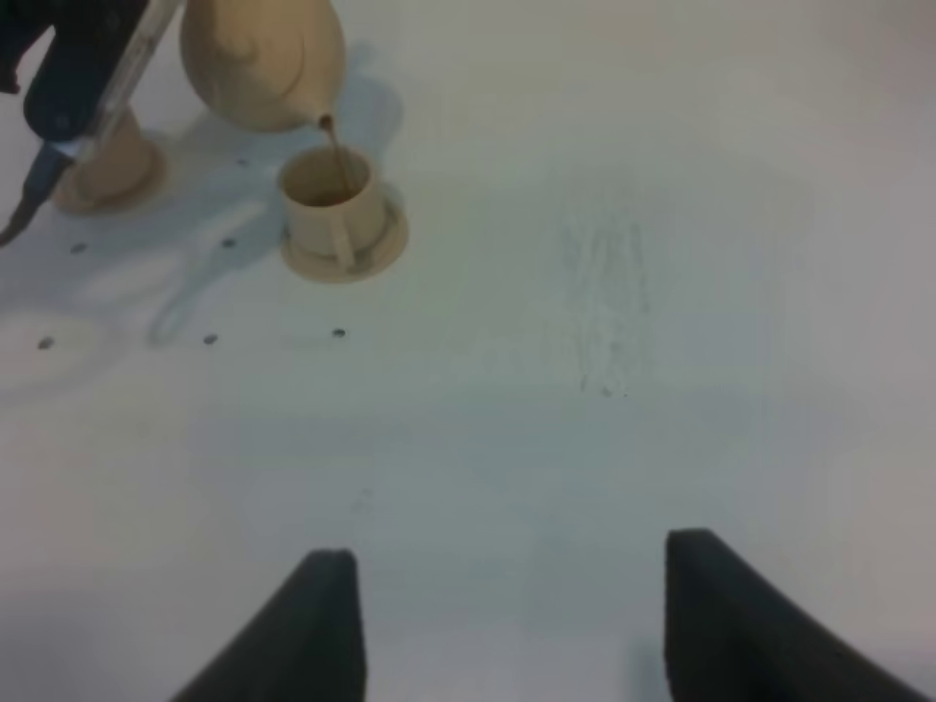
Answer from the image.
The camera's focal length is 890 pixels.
Q1. Straight-line distance, gripper fingertips to the pouring teapot at column 265, row 60? I need it in centimetres.
A1. 31.0

